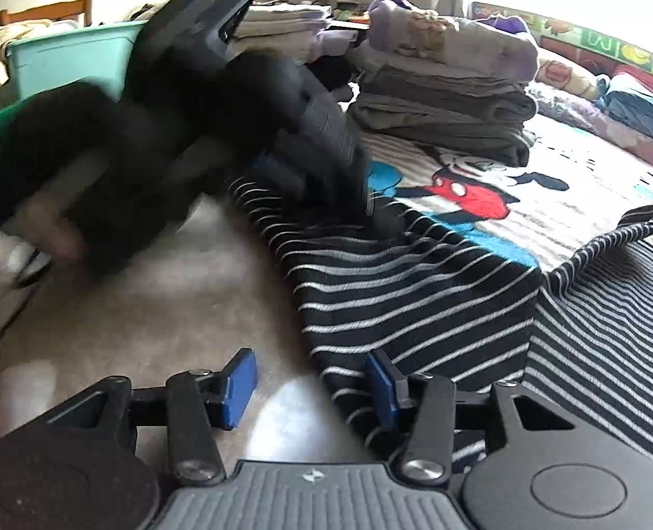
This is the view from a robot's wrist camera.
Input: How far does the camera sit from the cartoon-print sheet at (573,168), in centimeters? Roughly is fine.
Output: 49 cm
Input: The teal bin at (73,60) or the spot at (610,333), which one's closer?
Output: The spot at (610,333)
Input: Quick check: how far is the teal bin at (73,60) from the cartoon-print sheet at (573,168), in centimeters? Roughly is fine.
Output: 128 cm
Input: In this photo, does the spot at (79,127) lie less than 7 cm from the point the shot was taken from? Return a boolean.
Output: False
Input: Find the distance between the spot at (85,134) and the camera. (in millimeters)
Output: 137 mm
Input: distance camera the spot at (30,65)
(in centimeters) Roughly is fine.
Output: 75 cm
